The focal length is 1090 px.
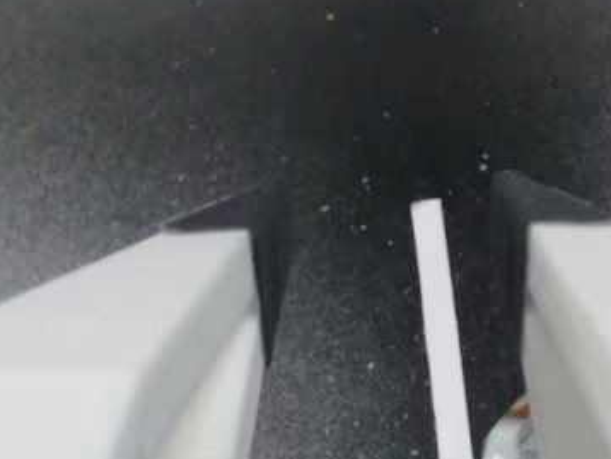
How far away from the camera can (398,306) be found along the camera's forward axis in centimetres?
31.9

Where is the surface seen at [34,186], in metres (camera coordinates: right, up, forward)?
(-0.088, 0.014, 0.362)

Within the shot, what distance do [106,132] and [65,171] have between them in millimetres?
19

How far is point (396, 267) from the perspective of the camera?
1.066 ft

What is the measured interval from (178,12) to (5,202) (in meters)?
0.088

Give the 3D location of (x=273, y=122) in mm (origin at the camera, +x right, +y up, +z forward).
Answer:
(-10, 35, 355)

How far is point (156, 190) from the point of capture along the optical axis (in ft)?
1.159

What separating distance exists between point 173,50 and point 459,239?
12.3 cm

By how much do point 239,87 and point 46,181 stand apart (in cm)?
7.0

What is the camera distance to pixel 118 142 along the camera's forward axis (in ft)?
1.193

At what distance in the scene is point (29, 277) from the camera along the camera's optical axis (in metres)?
0.348

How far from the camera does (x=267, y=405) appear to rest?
31.5 cm

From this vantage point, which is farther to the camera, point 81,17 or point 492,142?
point 81,17

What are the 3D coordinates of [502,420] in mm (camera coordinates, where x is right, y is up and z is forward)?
(54, -52, 295)

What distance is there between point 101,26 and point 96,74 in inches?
0.78

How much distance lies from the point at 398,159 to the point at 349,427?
0.086 meters

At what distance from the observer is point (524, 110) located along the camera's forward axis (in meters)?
0.338

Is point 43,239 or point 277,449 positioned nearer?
point 277,449

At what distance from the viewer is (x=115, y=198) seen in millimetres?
355

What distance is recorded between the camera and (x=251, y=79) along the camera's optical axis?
1.194ft
